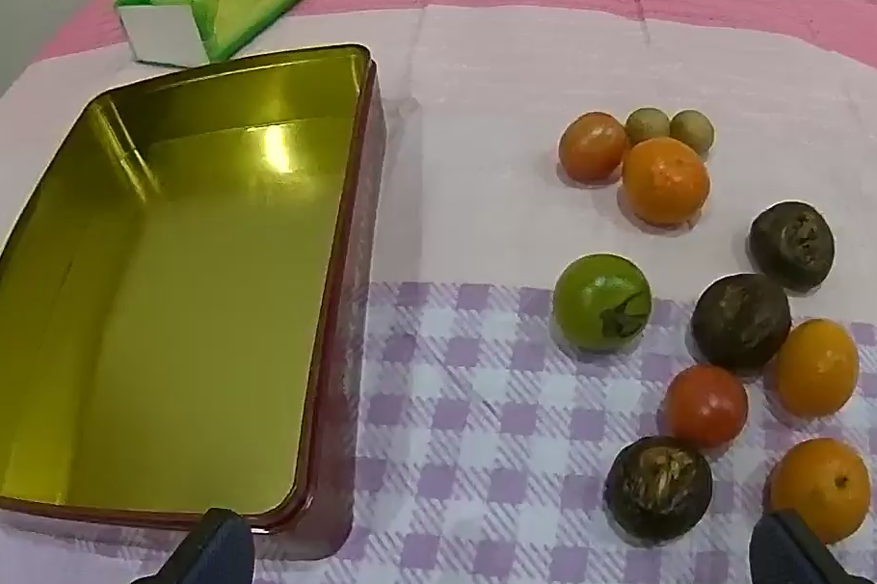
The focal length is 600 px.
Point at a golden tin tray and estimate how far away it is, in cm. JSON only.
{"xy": [159, 358], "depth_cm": 23.3}
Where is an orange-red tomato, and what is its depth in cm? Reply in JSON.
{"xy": [705, 407], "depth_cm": 19.7}
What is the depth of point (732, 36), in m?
0.367
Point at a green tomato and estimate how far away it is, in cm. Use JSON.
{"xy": [603, 293], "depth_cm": 21.3}
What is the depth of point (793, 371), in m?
0.207
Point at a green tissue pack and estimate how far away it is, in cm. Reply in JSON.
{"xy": [202, 6], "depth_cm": 31.2}
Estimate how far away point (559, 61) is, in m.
0.344
